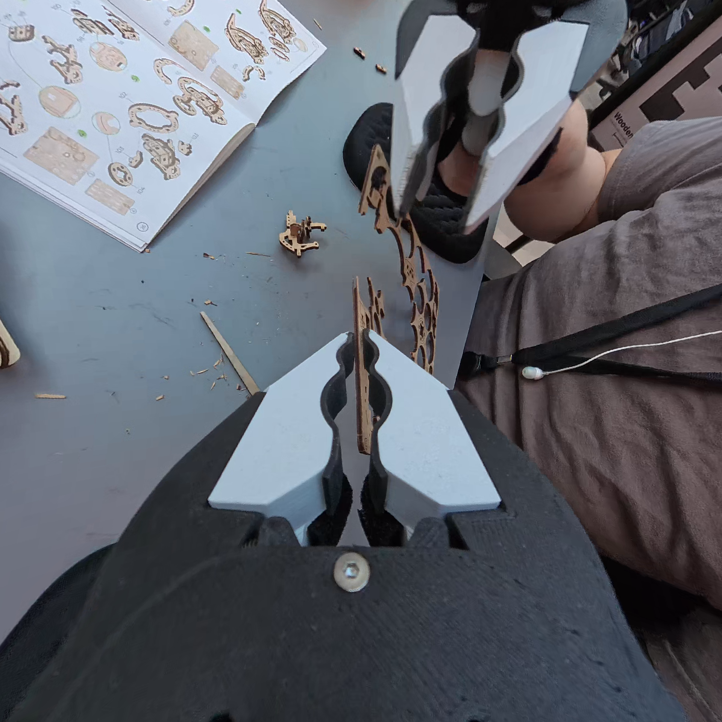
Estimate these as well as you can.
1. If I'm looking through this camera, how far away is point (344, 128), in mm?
310 millimeters.
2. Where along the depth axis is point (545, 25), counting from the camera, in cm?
About 12.9 centimeters from the camera.
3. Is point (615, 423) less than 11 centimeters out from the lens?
No
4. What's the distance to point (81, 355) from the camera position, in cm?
Approximately 17.8 centimeters.
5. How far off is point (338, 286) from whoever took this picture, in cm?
Maybe 26.9 centimeters.
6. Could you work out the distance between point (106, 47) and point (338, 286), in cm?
Close to 22.0 centimeters.
